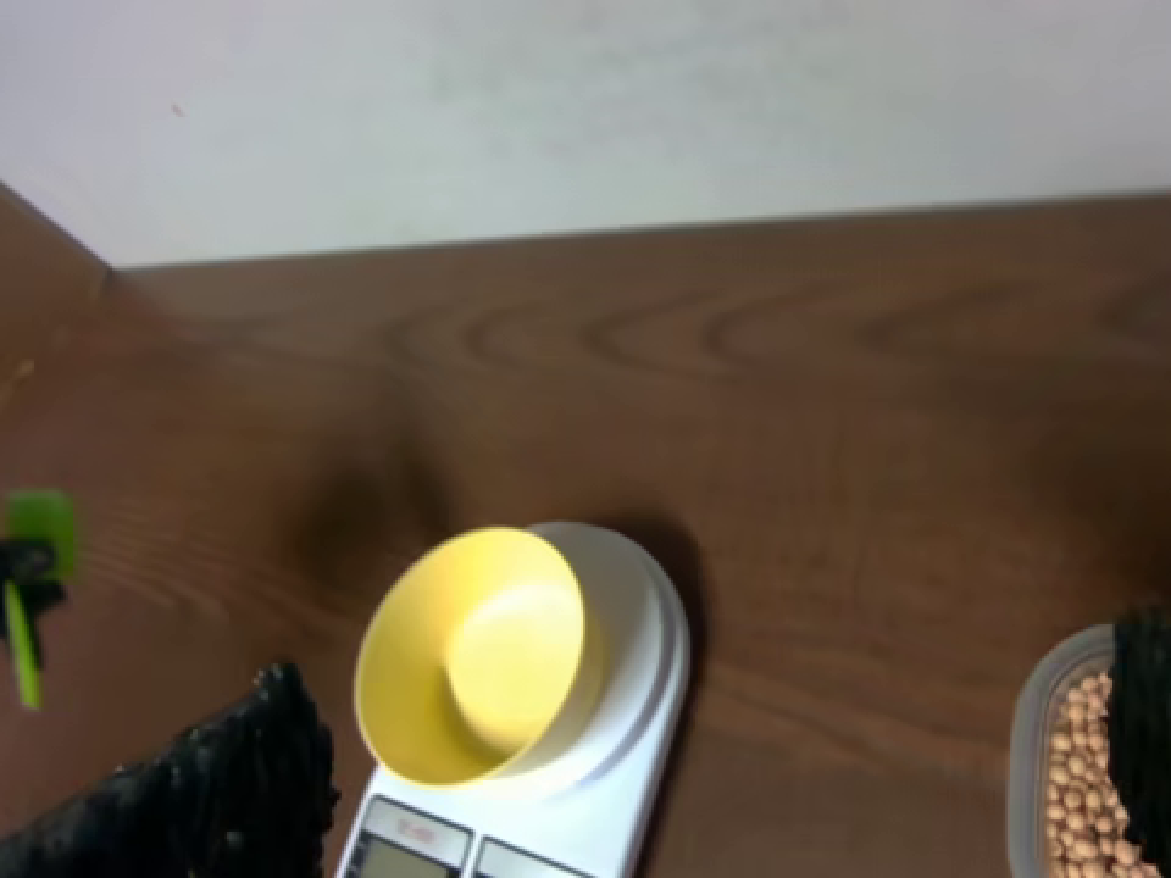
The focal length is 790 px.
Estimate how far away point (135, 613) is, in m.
0.577
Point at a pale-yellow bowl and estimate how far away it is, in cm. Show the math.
Pixel: (479, 662)
Edge pixels: (447, 542), (496, 773)
Span in the image = √((496 − 447)² + (773 − 542)²) = 236 px
Actual span ≈ 11.2 cm
Distance from the camera = focal length × actual span ÷ span in the image = 790 × 11.2 ÷ 236 = 37.5 cm
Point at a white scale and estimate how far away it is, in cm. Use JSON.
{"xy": [547, 820], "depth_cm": 36.5}
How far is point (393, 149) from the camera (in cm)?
60.8
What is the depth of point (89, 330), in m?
0.856
